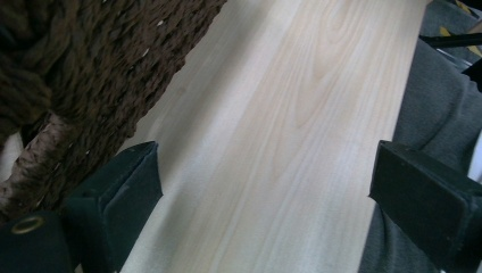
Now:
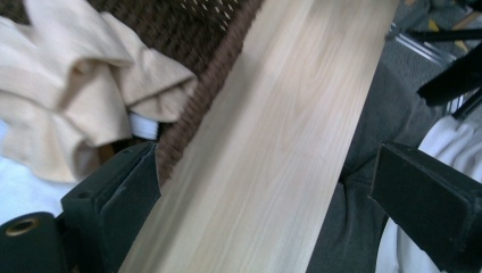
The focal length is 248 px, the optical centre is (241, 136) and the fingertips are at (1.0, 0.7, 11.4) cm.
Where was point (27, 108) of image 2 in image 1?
out of view
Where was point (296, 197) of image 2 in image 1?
[321, 200]
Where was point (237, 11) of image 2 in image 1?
out of view
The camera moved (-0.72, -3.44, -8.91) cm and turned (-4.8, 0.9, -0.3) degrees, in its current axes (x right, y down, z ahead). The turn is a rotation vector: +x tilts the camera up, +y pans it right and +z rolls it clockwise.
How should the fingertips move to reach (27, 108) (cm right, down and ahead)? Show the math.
Same point in image 1: out of view, so can't triangulate
Depth by eye ≈ 17.0 cm
Right of the camera ≈ -14.8 cm
Down from the camera ≈ -2.0 cm
Offset = (right, down, depth) - fingertips = (-14.8, -2.0, 17.0) - (1.0, 0.7, 11.4) = (-15.8, -2.7, 5.6) cm
If I closed now, would that point be between the fingertips? no
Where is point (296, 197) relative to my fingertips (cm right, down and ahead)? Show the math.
Same point in image 1: (321, 200)
Lens distortion: small
With the camera's turn undone = (321, 200) rotated by (4.8, -0.9, 0.3) degrees = (315, 178)
Parallax in x = 315 - 296 = 19 px
Pixels from centre = 315 - 241 = 74 px
Depth = (focal length · move right - pixels from centre · move ahead) / parallax = (248 · (-0.72) - 74 · (-8.91)) / 19 = (-178.56 - (-659.34)) / 19 = 480.78 / 19 = 25.3 cm
Right of the camera = (x - centre x) · depth / focal length = (296 - 241) · 25.3 / 248 = 5.6 cm
Down from the camera = (y - centre y) · depth / focal length = (197 - 136) · 25.3 / 248 = 6.2 cm
Offset = (right, down, depth) - fingertips = (5.6, 6.2, 25.3) - (1.0, 0.7, 11.4) = (4.6, 5.5, 13.9) cm
If I closed now, would that point be between the fingertips? no
